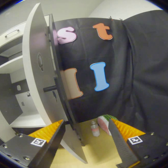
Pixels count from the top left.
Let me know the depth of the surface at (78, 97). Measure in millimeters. Around 698 millimeters.
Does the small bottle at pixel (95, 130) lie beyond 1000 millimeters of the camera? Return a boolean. False
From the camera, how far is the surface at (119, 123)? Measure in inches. Around 4.4 inches.
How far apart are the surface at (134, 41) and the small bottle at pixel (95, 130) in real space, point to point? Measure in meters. Around 0.881 meters.
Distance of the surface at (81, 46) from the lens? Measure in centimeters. Around 62.6 centimeters.
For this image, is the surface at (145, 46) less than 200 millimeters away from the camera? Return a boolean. False
